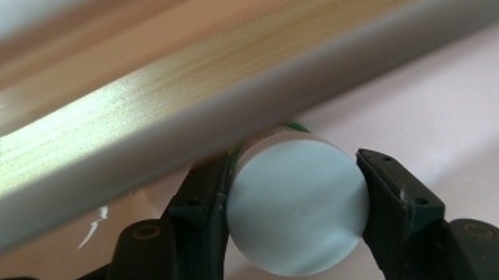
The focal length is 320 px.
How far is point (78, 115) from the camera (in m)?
0.14
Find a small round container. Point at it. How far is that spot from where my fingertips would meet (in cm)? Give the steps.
Where the fingertips would meet: at (289, 176), depth ≈ 11.4 cm
Small round container: at (298, 200), depth ≈ 8.7 cm
Ahead = object depth - fingertip depth = 8.7 - 11.4 = -2.7 cm
Right of the fingertips ≈ 0.0 cm
Down from the fingertips ≈ 0.5 cm
Distance = √(ahead² + right² + down²) = √((-2.7)² + 0.0² + 0.5²) = 2.7 cm
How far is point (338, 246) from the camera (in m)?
0.09
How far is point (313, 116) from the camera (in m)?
0.14
